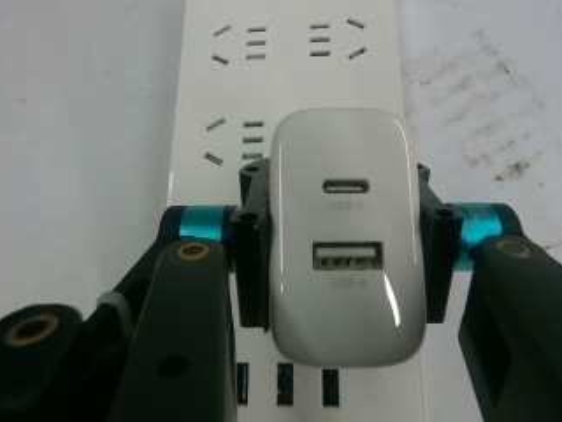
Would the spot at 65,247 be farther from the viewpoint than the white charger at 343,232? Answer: yes
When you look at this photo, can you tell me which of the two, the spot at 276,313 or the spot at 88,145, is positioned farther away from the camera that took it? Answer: The spot at 88,145 sits farther back.
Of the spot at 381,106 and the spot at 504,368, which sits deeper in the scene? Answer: It's the spot at 381,106.
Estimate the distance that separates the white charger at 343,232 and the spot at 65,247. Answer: That's roughly 139 millimeters.
